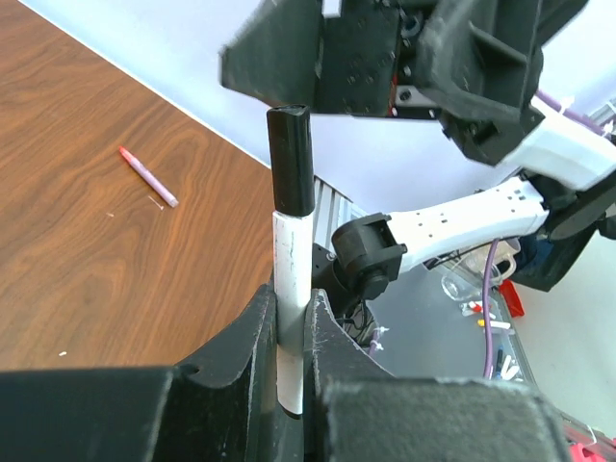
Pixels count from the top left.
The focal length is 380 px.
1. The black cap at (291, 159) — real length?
Approx. 3.2 centimetres.
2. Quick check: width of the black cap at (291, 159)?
Approx. 1.2 centimetres.
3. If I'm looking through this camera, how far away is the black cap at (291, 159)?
Approx. 10.6 centimetres.
